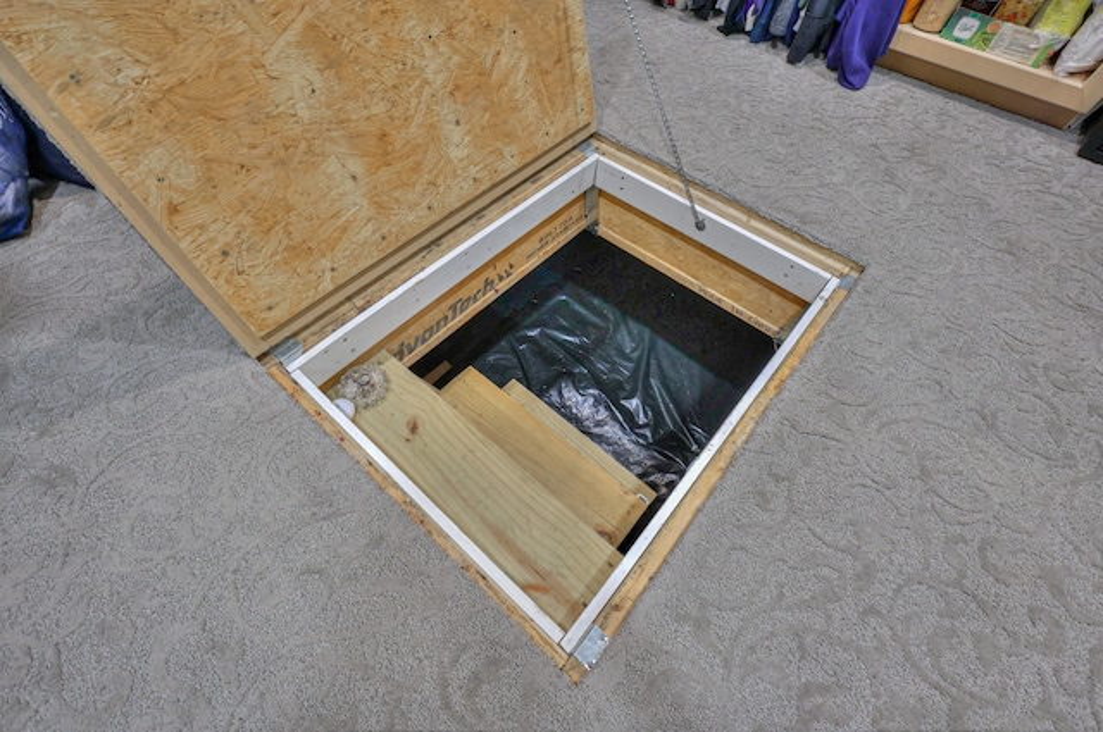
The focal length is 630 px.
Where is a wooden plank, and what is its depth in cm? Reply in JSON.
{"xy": [421, 517], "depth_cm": 109.7}
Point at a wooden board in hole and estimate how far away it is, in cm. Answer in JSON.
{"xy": [488, 495], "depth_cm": 123.1}
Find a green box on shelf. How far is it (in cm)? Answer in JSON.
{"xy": [1002, 38], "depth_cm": 163.5}
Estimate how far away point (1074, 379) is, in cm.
124.2
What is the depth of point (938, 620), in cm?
102.6
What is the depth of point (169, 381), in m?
1.239
